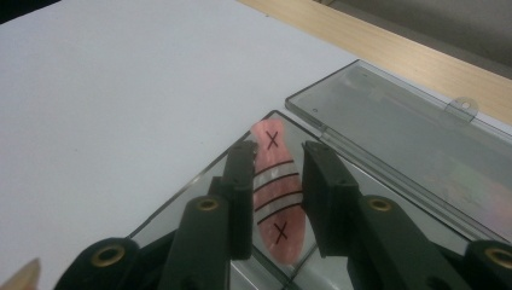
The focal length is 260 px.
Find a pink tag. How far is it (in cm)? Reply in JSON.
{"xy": [272, 193], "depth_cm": 9.7}
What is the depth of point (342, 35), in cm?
29.8
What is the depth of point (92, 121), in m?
0.205
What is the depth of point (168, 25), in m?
0.278
